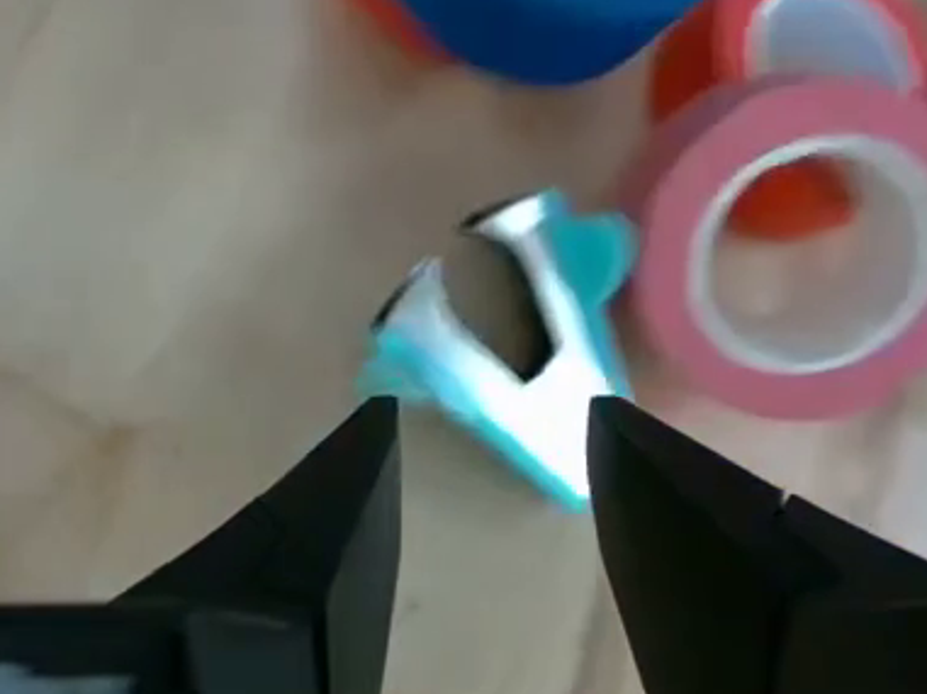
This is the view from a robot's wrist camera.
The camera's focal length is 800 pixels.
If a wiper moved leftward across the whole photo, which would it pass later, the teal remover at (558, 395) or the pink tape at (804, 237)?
the teal remover
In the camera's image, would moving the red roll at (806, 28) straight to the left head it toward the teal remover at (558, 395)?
yes
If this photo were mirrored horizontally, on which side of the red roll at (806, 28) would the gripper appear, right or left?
right
